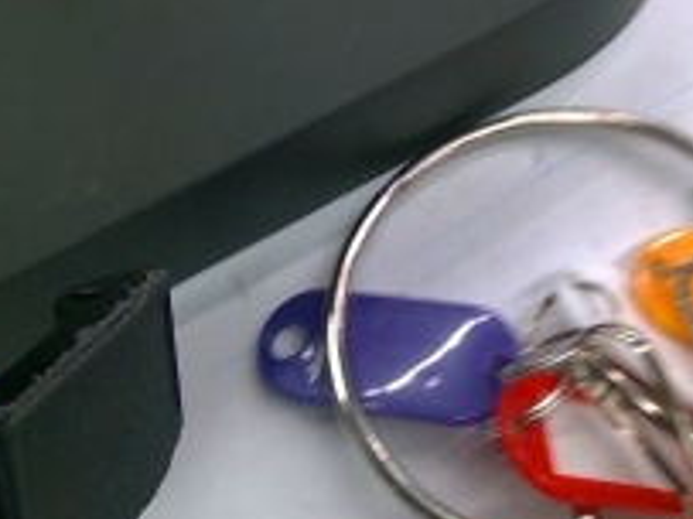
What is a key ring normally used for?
It is used to hold keys and tags together.
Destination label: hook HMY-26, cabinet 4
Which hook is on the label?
HMY-26
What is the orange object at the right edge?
An orange plastic key tag
Depth ordering question: point (x=568, y=182) in front of point (x=339, y=370) relative to the camera?
Nope.
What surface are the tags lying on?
A plain white surface
Between point (x=442, y=445) and point (x=315, y=39), what's closest to the camera?
Point (x=442, y=445).
what depth is the purple tag near (x=394, y=356) at
Roughly is fine. Don't use digits.
Thirteen centimetres.
